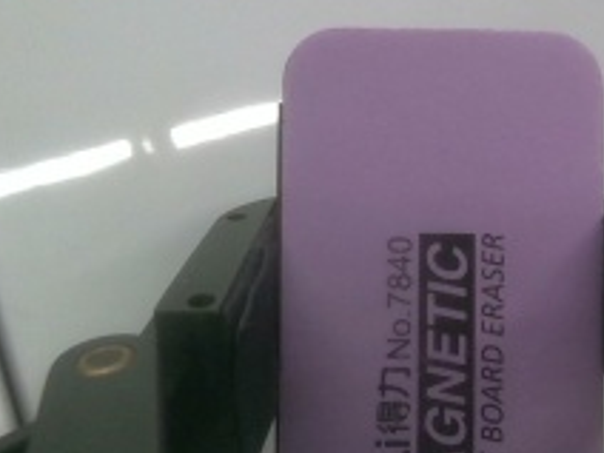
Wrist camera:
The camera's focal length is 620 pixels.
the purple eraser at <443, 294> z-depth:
8.3 centimetres
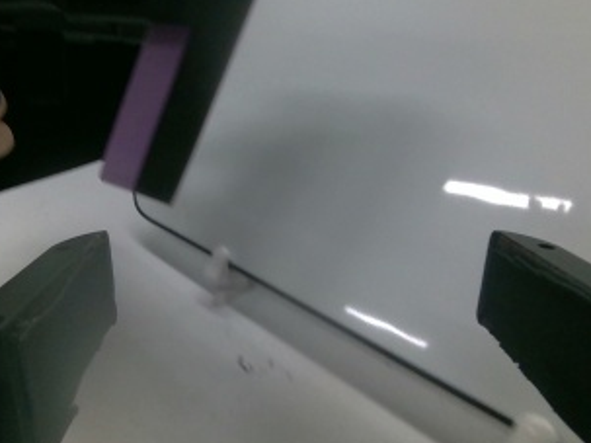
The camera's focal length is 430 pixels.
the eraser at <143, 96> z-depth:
13.9 centimetres
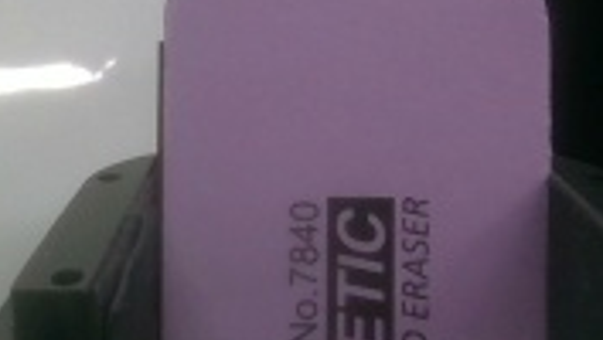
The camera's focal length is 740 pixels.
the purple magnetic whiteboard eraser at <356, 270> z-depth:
8.5 centimetres
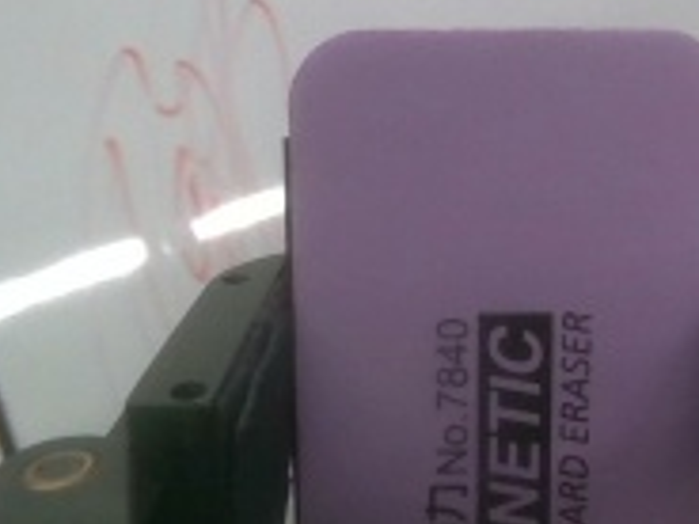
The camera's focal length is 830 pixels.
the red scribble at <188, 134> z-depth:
21.4 centimetres
